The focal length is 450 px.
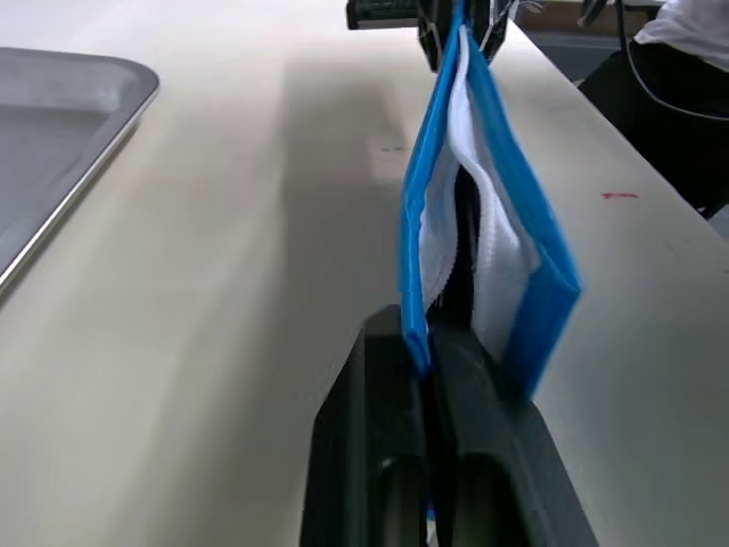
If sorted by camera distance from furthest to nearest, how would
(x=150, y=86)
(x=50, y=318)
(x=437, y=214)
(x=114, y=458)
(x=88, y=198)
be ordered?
(x=150, y=86) > (x=88, y=198) > (x=50, y=318) > (x=114, y=458) > (x=437, y=214)

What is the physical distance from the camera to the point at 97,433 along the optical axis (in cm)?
13.0

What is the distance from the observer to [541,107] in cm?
31.3

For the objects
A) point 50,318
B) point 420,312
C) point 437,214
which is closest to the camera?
point 420,312

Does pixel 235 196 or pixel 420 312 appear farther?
pixel 235 196

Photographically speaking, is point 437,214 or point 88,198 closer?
point 437,214

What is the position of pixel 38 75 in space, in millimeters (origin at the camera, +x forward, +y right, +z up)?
(277, -203, 123)

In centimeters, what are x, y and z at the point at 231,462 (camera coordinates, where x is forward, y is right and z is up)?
(12.5, -3.7, -5.3)

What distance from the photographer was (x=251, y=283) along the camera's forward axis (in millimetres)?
176

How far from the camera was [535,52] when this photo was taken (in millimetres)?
417

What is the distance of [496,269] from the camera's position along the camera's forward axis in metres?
0.075

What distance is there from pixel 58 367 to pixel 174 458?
0.055m

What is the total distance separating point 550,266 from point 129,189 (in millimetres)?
210

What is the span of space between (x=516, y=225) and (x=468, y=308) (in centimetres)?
1.8

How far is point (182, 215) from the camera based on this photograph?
0.671 ft

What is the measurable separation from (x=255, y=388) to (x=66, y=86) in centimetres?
25.5

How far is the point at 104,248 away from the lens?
18.6cm

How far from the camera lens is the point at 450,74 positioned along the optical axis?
0.119 metres

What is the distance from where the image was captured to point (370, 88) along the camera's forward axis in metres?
0.314

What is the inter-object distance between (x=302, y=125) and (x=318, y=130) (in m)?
0.012

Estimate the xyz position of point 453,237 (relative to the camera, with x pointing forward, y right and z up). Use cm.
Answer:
(9.7, 2.0, 0.8)

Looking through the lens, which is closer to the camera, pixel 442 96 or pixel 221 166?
pixel 442 96
